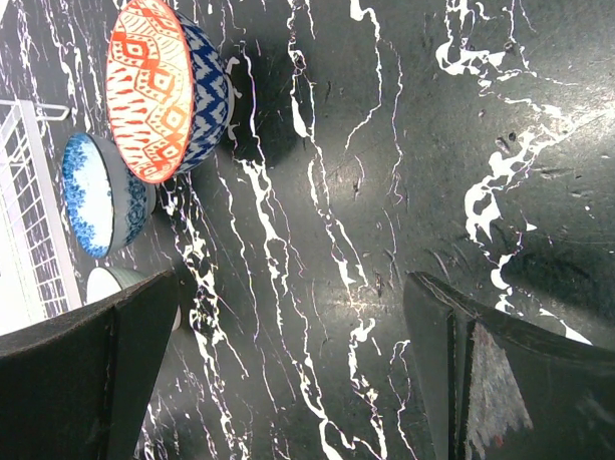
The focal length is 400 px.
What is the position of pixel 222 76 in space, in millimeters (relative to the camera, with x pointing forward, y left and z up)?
(248, 53, 96)

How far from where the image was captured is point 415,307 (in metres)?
0.134

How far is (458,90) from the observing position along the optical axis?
181 millimetres

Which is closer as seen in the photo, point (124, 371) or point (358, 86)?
point (124, 371)

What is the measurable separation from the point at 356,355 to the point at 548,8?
20.2cm

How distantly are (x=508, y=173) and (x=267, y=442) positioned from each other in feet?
0.932

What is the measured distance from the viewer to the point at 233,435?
364 millimetres

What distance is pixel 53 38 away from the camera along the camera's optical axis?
503 millimetres

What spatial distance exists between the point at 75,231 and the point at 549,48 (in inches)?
16.32

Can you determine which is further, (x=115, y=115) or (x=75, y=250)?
(x=75, y=250)

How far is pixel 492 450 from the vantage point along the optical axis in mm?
80

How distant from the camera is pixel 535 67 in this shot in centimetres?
15.9

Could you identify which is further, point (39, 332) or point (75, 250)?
point (75, 250)

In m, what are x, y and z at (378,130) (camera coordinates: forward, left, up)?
(0.212, -0.038, 0.053)

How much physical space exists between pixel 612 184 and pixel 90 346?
0.181 meters

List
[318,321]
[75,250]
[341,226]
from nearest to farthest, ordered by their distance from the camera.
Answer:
[341,226] → [318,321] → [75,250]

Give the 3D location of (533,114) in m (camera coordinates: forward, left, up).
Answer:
(0.162, -0.094, 0.048)

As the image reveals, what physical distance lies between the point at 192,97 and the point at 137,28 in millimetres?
94

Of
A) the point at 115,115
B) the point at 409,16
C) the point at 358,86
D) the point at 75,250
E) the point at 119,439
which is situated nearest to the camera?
the point at 119,439

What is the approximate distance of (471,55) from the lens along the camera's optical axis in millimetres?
175

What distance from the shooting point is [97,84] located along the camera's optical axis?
43.9 cm

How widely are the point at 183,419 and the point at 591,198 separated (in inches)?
16.96

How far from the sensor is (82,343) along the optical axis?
3.39 inches
